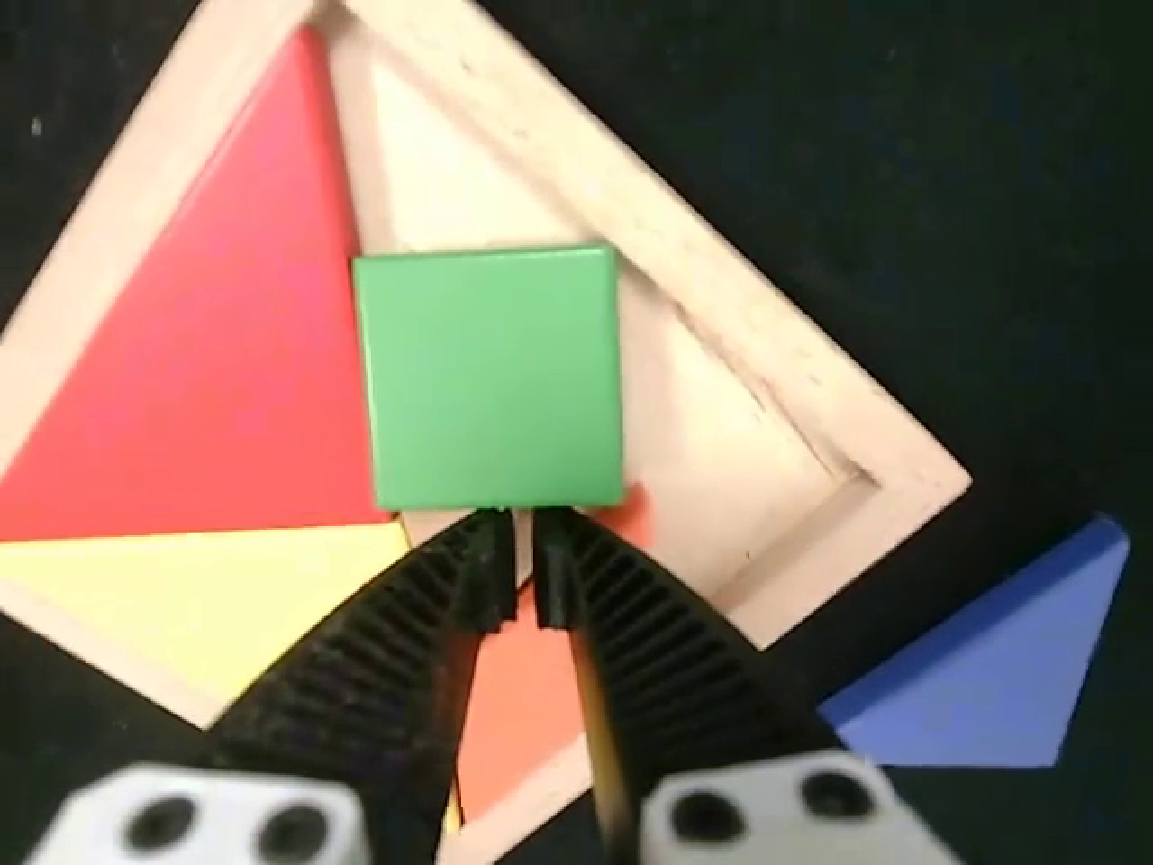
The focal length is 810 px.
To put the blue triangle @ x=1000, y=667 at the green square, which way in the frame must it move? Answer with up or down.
up
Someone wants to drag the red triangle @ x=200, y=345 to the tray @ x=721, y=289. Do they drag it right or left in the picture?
right
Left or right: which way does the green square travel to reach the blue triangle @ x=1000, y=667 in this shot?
right
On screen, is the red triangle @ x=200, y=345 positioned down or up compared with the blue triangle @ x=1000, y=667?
up
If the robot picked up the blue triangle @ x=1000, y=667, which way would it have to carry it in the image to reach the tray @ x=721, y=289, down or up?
up
